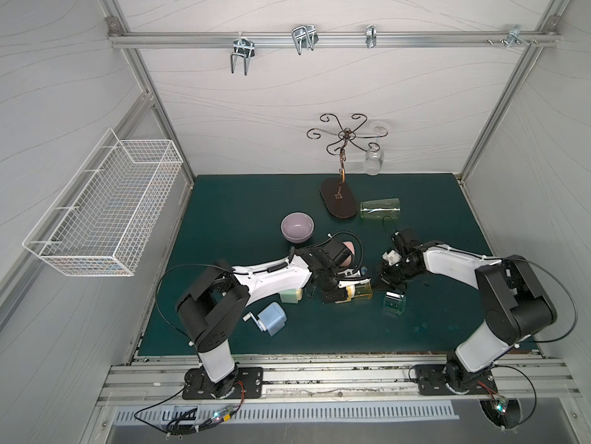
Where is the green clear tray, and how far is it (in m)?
(394, 302), 0.896 m
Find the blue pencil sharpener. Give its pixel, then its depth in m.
(272, 320), 0.781 m
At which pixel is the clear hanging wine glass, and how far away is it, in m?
(374, 159), 1.013 m
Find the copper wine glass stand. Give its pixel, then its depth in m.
(337, 193), 1.135 m
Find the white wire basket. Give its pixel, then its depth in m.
(103, 221), 0.697 m
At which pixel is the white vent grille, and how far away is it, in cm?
(286, 413), 71.2 cm
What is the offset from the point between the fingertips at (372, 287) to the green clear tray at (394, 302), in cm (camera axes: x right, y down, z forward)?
6.6, 4.2, -1.2
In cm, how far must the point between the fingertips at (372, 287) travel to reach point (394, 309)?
9.0
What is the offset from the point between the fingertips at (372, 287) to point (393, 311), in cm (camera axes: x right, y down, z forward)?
5.9, 6.2, -3.3
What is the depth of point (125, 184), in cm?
77.1
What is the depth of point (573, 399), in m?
0.737
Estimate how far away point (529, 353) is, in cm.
80.4
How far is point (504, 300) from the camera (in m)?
0.477
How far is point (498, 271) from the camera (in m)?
0.497
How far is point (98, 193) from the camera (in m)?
0.701
